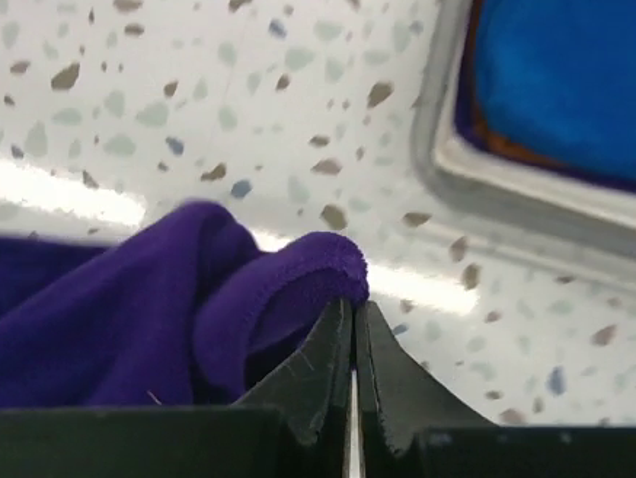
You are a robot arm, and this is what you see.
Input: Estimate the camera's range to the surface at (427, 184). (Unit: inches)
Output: about 17.1 in
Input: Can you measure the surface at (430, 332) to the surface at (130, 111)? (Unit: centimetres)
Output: about 27.3 cm
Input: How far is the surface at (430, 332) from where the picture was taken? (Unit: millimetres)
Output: about 421 mm
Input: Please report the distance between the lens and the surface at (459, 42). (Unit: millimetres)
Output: about 441 mm
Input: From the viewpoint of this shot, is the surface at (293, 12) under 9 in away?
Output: no
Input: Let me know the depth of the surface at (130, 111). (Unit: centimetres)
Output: about 42.6 cm
